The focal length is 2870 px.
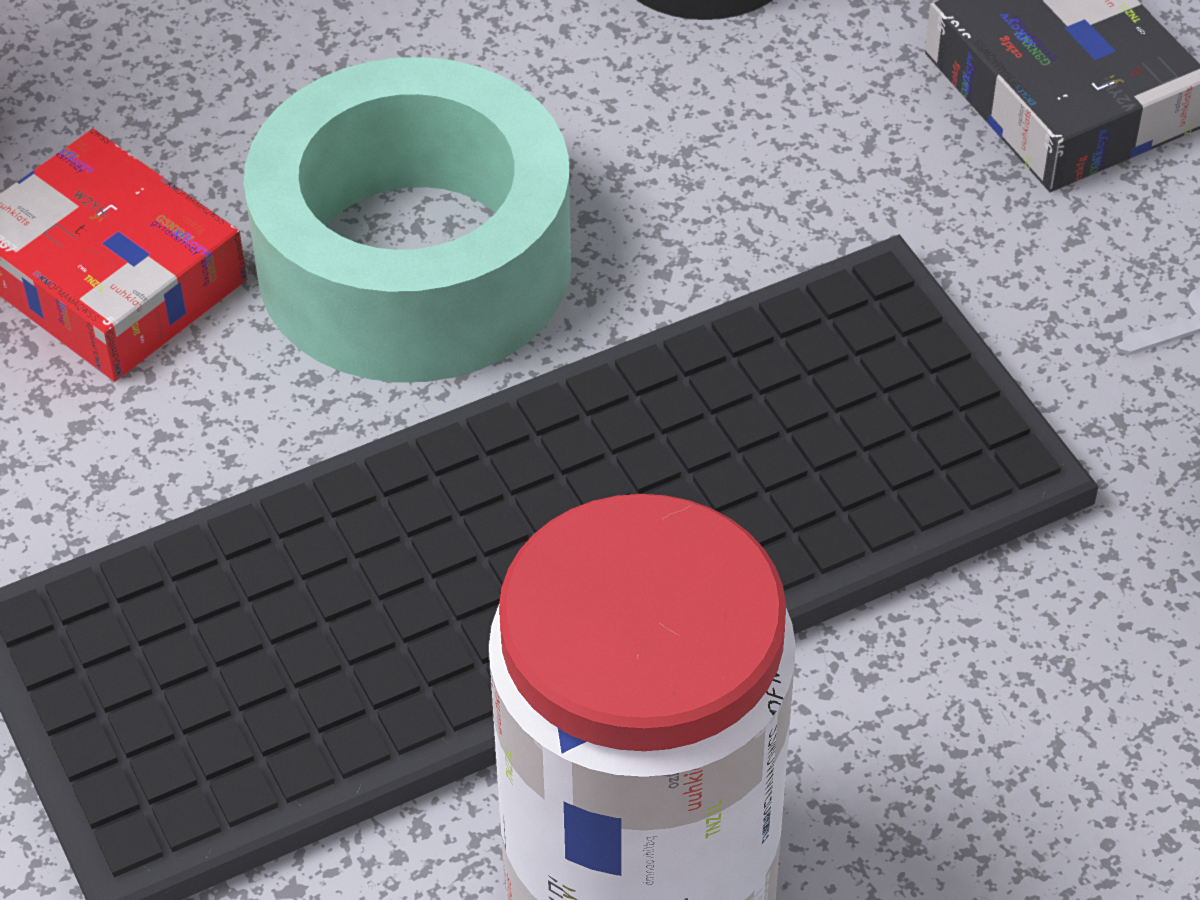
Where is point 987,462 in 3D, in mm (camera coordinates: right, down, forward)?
(130, 4, 962)

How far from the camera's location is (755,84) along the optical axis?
110.0 cm

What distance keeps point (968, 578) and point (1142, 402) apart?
0.331ft

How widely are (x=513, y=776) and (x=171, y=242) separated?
0.304 meters

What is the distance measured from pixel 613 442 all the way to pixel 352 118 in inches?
6.37

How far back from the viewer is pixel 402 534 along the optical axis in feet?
3.113

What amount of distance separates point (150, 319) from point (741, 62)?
0.258 m

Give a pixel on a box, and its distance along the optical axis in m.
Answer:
[112,254], 1.010 m

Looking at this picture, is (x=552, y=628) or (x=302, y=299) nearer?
(x=552, y=628)

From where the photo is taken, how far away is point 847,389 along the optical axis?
38.69 inches

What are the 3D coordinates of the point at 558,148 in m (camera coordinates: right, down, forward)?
(-0.015, -0.107, 1.013)

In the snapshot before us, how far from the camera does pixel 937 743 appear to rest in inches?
35.94

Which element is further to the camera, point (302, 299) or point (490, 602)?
point (302, 299)

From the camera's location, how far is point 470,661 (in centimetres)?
91.3

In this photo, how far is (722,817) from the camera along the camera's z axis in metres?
0.781

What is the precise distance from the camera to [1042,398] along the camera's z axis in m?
1.002

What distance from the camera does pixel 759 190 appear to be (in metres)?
1.065

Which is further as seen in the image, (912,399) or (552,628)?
(912,399)
